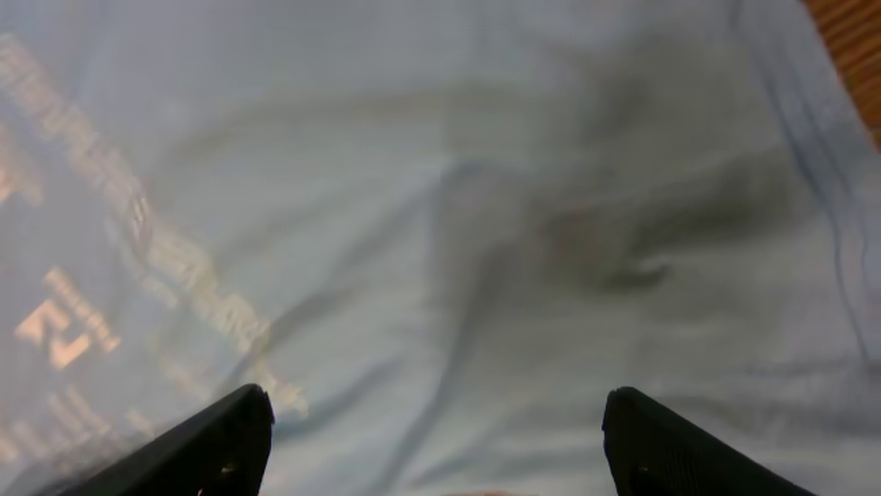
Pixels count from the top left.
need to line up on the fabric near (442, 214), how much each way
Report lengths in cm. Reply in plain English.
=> 0.2 cm right and 0.8 cm up in the end effector's frame.
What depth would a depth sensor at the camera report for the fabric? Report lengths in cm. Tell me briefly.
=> Around 18.0 cm.
